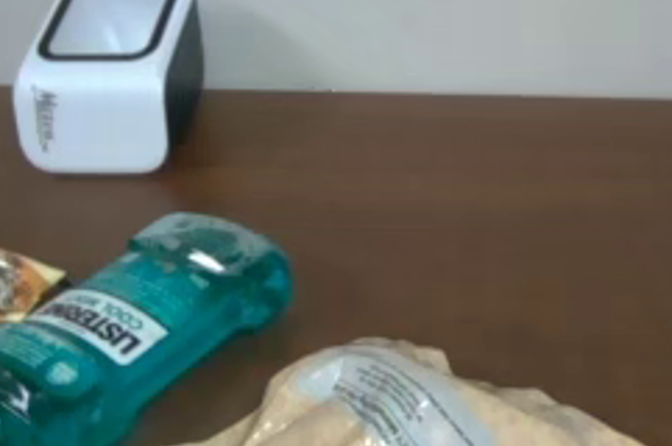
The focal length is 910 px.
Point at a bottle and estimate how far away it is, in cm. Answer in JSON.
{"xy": [51, 380], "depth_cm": 32.2}
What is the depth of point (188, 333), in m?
0.364
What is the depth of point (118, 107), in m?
0.511
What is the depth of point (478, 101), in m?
0.621
